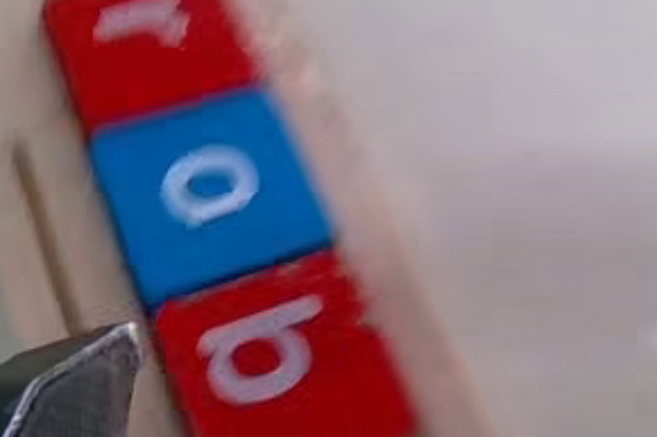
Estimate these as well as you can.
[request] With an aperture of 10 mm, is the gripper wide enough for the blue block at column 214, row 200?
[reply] no
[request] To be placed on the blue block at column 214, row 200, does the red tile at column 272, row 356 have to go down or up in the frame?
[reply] up
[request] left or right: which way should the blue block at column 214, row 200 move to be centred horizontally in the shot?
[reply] right
